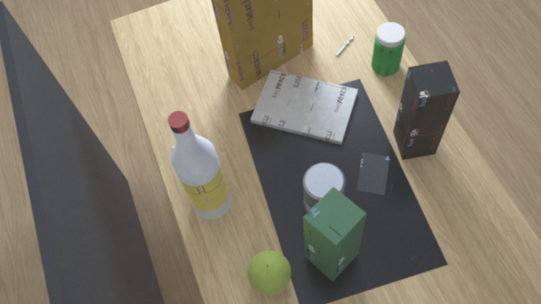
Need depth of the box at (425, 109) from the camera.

I'd estimate 0.915 m.

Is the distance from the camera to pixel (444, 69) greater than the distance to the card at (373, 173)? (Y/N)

N

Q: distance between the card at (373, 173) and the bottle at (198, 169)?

approx 0.371 m

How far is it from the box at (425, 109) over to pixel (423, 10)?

roughly 1.470 m

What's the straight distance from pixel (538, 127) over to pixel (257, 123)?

~1.271 m

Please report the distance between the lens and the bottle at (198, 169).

I'd say 0.873 m.

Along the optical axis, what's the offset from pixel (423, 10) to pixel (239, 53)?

Just about -1.156 m.

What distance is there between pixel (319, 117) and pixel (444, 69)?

Looks like 0.295 m.

